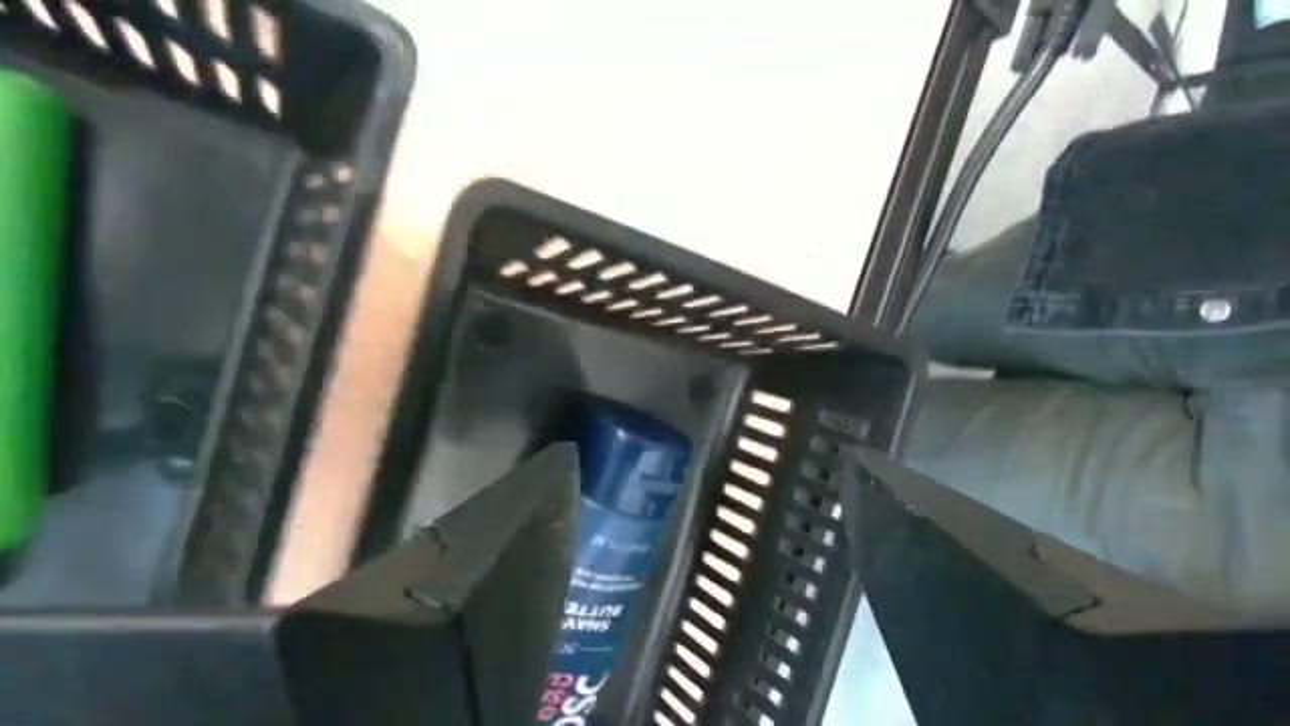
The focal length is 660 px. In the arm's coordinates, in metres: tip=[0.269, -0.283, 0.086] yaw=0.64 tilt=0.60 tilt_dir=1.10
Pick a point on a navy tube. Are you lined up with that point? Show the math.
Navy tube: pixel (613, 545)
Going straight down, the gripper lands at: (587, 436)
Gap right in the picture ≈ 0.007 m
Gap up in the picture ≈ -0.027 m
Picture right, in the arm's axes = (cos(yaw), sin(yaw)) = (cos(0.64), sin(0.64)) = (0.802, 0.597)
Picture up, in the arm's axes = (-sin(yaw), cos(yaw)) = (-0.597, 0.802)
Move = gap right × picture right + gap up × picture up = 0.007 × (0.802, 0.597) + (-0.027) × (-0.597, 0.802) = (0.022, -0.017) m
New position = tip + move = (0.269, -0.283) + (0.022, -0.017) = (0.291, -0.300) m
Distance to move = √(0.022² + (-0.017)²) = 0.028 m
Lined up (within 0.02 m)? 0.028 ≥ 0.02, so no
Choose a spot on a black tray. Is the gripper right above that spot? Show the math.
Black tray: pixel (666, 321)
Going straight down, the gripper lands at: (587, 436)
Gap right in the picture ≈ 0.022 m
Gap up in the picture ≈ 0.026 m
Picture right, in the arm's axes = (cos(yaw), sin(yaw)) = (cos(0.64), sin(0.64)) = (0.802, 0.597)
Picture up, in the arm's axes = (-sin(yaw), cos(yaw)) = (-0.597, 0.802)
Move = gap right × picture right + gap up × picture up = 0.022 × (0.802, 0.597) + 0.026 × (-0.597, 0.802) = (0.002, 0.034) m
New position = tip + move = (0.269, -0.283) + (0.002, 0.034) = (0.271, -0.249) m
Distance to move = √(0.002² + 0.034²) = 0.034 m
Lined up (within 0.02 m)? 0.034 ≥ 0.02, so no
